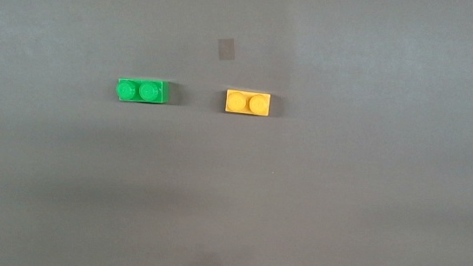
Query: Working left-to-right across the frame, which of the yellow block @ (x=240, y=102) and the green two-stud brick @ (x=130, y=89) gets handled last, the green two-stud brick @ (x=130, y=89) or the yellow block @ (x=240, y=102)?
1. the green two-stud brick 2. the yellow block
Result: 2
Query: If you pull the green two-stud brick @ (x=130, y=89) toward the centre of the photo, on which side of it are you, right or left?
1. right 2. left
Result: 1
